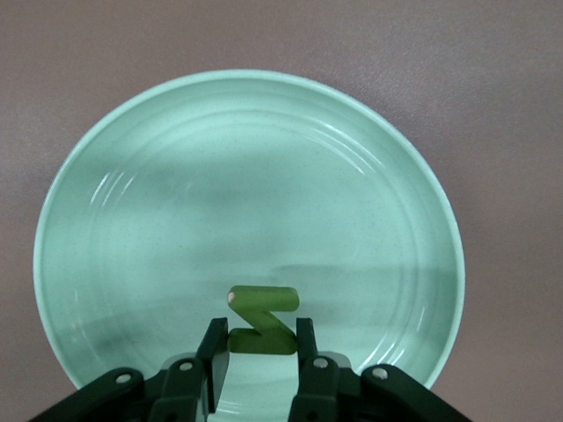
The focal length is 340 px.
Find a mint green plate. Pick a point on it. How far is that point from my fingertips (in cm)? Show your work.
Where the fingertips would meet: pixel (261, 336), depth ≈ 16.4 cm
Mint green plate: pixel (225, 179), depth ≈ 16.6 cm
Ahead = object depth - fingertip depth = 16.6 - 16.4 = 0.2 cm
Right of the fingertips ≈ -1.7 cm
Down from the fingertips ≈ -7.6 cm
Straight-line distance = √(ahead² + right² + down²) = √(0.2² + (-1.7)² + (-7.6)²) = 7.8 cm
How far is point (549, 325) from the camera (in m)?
0.180
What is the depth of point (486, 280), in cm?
17.6
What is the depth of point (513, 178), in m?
0.165
